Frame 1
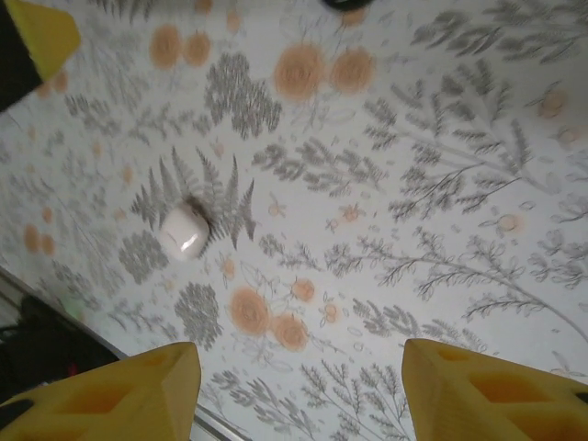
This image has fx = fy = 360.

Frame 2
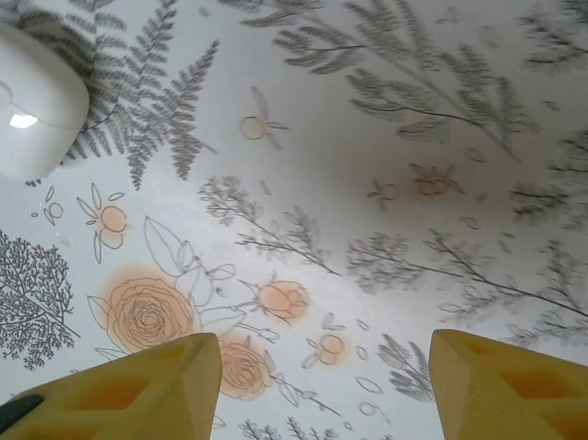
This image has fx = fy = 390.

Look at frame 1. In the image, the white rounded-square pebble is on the left.
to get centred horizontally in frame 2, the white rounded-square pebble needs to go right.
